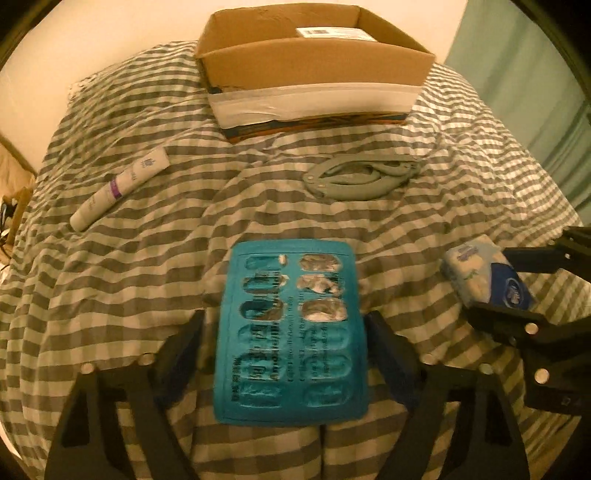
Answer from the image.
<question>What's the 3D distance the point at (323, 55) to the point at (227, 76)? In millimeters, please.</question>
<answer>76</answer>
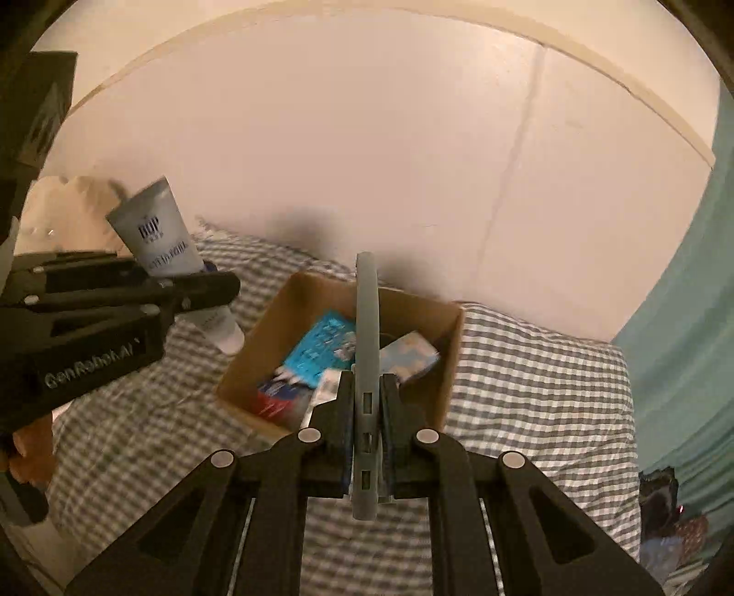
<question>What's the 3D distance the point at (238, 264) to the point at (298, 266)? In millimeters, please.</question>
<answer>112</answer>
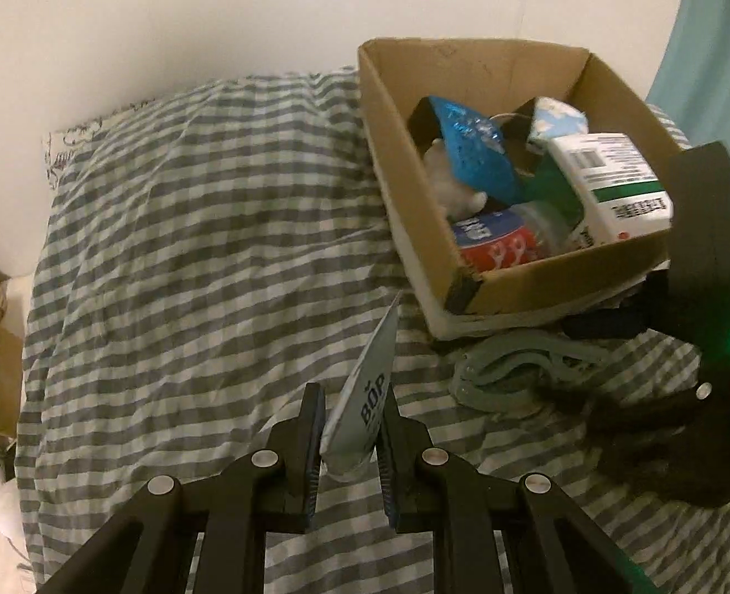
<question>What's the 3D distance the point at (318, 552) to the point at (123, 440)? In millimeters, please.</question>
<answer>112</answer>
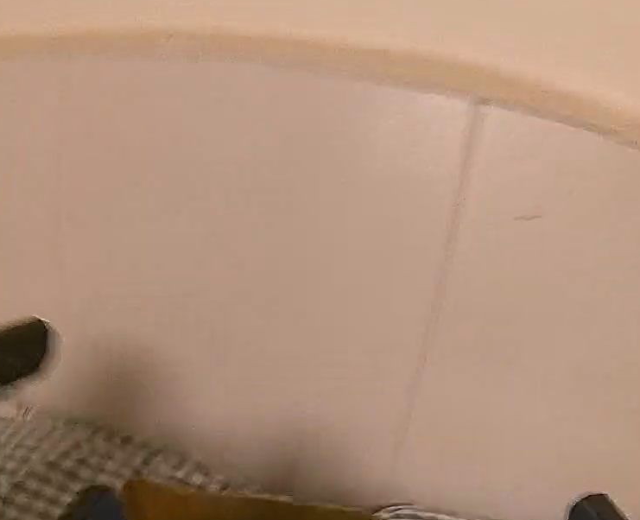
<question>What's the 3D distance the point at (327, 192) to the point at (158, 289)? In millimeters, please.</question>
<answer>197</answer>
